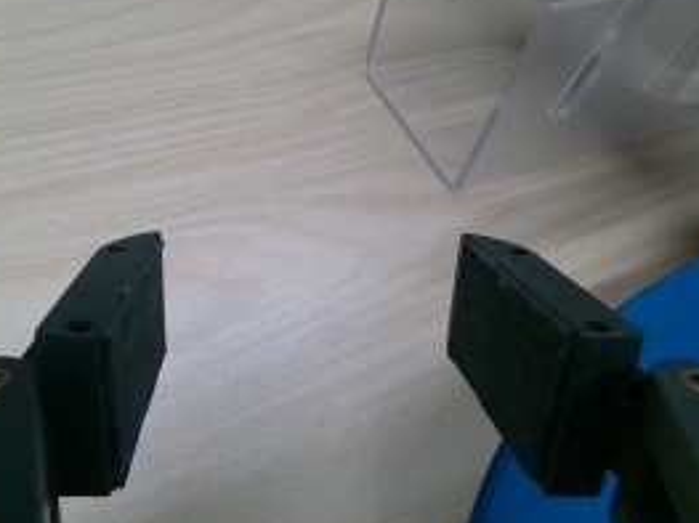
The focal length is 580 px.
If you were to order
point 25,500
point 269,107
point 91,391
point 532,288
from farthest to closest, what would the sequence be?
point 269,107, point 532,288, point 91,391, point 25,500

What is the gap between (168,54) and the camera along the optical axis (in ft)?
0.701

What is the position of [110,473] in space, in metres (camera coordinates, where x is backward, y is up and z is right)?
(-0.074, -0.029, -0.033)

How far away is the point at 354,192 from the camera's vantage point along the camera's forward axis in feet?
0.632

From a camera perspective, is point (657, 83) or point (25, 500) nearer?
point (25, 500)

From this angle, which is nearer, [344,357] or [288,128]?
[344,357]

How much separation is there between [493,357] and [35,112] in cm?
16.9

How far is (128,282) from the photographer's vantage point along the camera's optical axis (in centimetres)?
8.2

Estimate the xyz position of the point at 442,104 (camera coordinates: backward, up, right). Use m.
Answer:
(-0.225, 0.059, 0.034)

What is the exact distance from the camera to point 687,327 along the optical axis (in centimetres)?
12.9

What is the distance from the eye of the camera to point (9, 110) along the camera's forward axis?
0.182 meters

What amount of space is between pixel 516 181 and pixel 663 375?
14.4 centimetres

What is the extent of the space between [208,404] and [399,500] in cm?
5.2

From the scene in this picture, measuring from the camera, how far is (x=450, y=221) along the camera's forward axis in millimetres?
194

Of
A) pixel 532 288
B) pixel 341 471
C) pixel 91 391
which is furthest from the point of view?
pixel 341 471

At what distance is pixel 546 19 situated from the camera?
0.151 m

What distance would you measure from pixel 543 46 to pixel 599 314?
10.0cm

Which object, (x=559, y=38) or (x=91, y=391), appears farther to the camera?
(x=559, y=38)

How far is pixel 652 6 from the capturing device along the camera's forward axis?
0.166 m

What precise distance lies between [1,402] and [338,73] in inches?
7.56

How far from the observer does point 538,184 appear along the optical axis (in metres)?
0.213

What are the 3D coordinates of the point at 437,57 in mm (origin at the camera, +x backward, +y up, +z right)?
(-240, 82, 34)

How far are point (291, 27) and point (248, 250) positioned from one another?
0.374 ft
